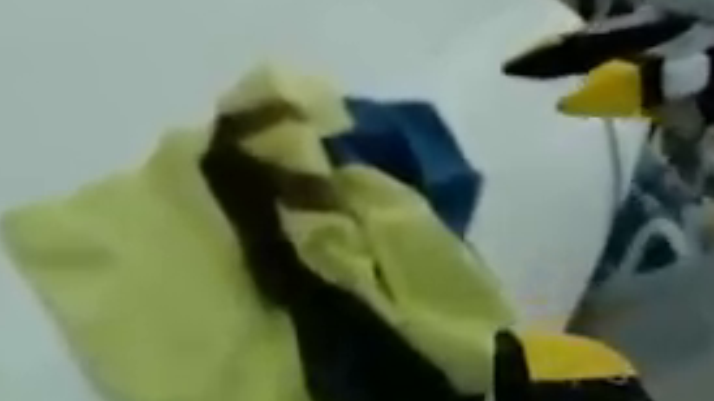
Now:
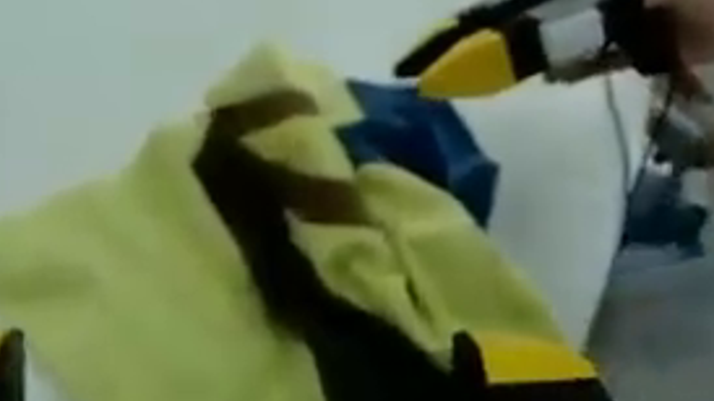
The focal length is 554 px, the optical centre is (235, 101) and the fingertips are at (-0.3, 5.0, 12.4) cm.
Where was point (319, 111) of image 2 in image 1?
[307, 120]
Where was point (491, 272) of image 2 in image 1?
[448, 256]
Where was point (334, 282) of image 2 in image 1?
[310, 260]
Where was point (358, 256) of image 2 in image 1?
[330, 238]
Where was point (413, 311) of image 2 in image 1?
[377, 287]
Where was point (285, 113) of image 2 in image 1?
[277, 120]
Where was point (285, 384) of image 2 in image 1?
[268, 345]
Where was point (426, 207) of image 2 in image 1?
[392, 199]
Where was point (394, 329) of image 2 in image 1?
[362, 302]
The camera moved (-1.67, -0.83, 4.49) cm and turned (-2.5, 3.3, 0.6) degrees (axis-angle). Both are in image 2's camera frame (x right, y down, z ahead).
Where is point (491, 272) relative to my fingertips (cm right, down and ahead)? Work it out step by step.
Match in image 1: (448, 256)
Lens distortion: too large to triangulate
Estimated depth ≈ 19.9 cm
Right of the camera ≈ 10.3 cm
Down from the camera ≈ 6.9 cm
From the fingertips = (right, down, depth) - fingertips = (10.3, 6.9, 19.9) - (-0.3, 5.0, 12.4) = (10.6, 1.9, 7.5) cm
Between the fingers? no
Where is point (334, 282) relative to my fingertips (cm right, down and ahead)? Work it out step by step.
Match in image 1: (310, 260)
Lens distortion: small
Without the rotation = (310, 260) rotated by (2.5, -3.3, -0.6) degrees = (279, 233)
Disparity in x = 279 - 334 = -55 px
Pixels from centre = 279 - 235 = 44 px
Depth = (focal length * move right - pixels from centre * move ahead) / disparity = (554 * (-1.67) - 44 * 4.49) / (-55) = (-925.18 - 197.56) / (-55) = -1122.74 / (-55) = 20.4 cm
Right of the camera ≈ 3.8 cm
Down from the camera ≈ 7.0 cm
From the fingertips = (right, down, depth) - fingertips = (3.8, 7.0, 20.4) - (-0.3, 5.0, 12.4) = (4.1, 2.0, 8.0) cm
Between the fingers? no
